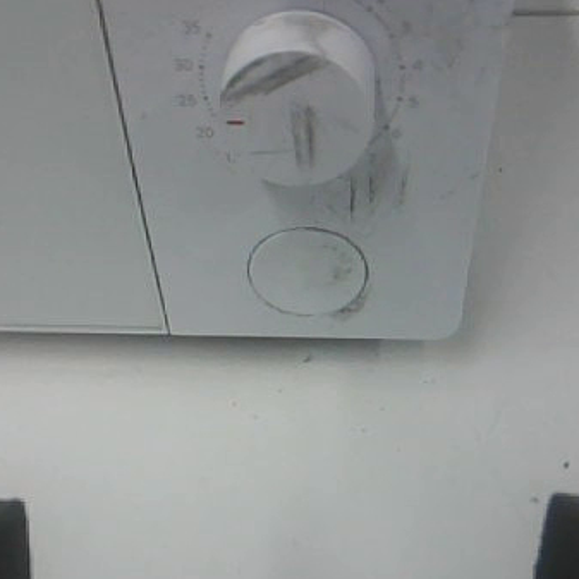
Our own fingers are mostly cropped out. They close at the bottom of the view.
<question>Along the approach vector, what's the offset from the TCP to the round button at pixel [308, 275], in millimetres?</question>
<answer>142 millimetres</answer>
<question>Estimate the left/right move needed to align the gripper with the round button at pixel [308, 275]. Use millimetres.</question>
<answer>11 millimetres to the right</answer>
